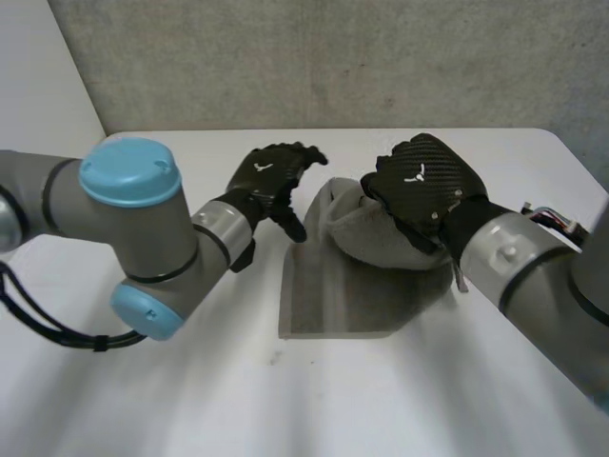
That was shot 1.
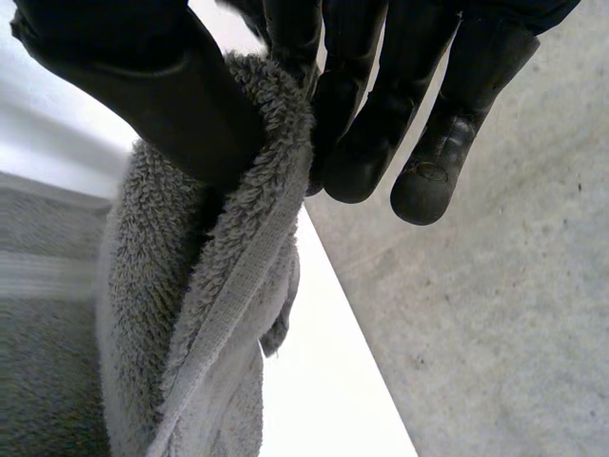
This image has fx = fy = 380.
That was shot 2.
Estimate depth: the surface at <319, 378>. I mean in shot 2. 523 mm
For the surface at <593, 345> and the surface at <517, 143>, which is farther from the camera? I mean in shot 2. the surface at <517, 143>
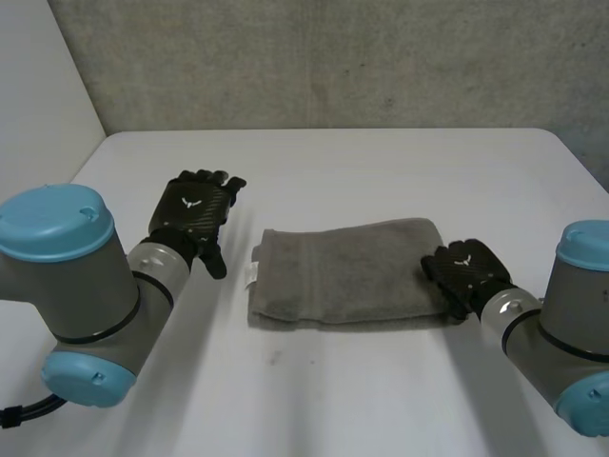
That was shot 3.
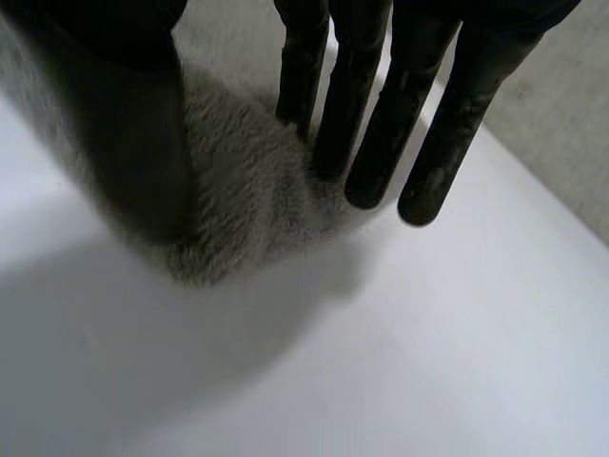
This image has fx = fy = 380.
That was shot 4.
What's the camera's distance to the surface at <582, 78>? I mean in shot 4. 521 mm
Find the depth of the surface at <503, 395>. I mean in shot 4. 303 mm
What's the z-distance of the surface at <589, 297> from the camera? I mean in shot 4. 436 mm
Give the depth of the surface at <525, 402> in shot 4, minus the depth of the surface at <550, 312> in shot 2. -252 mm
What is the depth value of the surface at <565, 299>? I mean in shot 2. 555 mm
